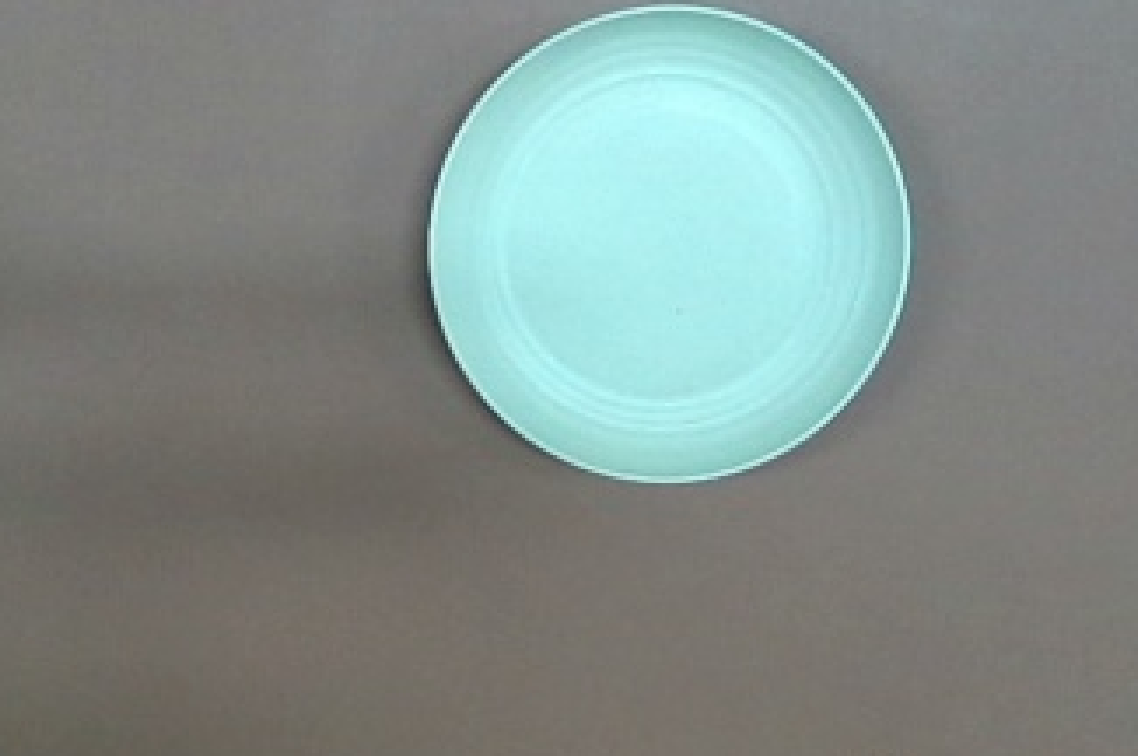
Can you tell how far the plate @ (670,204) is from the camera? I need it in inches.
I'd estimate 25.5 inches.
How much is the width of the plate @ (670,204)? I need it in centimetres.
Maybe 22.5 centimetres.
